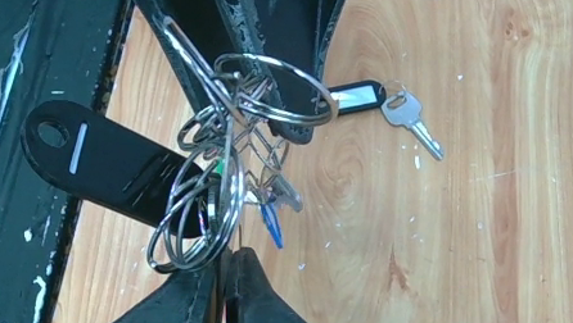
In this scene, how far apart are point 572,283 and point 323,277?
145 millimetres

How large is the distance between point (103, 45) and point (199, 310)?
0.344 metres

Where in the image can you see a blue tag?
[270, 222]

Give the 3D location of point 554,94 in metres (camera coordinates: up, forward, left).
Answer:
(0.044, 0.378, -0.176)

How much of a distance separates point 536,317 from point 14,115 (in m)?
0.360

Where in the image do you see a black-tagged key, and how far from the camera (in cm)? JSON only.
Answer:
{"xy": [383, 108], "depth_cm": 37.4}

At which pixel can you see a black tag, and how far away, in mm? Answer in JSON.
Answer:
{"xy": [95, 160], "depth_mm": 114}

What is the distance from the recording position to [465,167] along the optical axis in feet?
1.176

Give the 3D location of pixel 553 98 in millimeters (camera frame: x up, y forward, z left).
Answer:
(41, 377, -174)

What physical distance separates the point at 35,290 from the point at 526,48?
0.362 metres

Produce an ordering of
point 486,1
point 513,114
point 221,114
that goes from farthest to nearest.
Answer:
point 486,1
point 513,114
point 221,114

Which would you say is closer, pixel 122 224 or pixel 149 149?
pixel 149 149

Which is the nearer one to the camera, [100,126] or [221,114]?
[100,126]

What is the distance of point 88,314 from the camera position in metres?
0.324

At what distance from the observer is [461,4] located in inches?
16.04

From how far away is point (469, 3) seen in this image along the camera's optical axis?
0.408 metres

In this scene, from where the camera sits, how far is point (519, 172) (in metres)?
0.357

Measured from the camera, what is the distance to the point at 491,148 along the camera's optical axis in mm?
363

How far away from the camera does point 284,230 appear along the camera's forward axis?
13.53 inches

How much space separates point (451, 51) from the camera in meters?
0.392
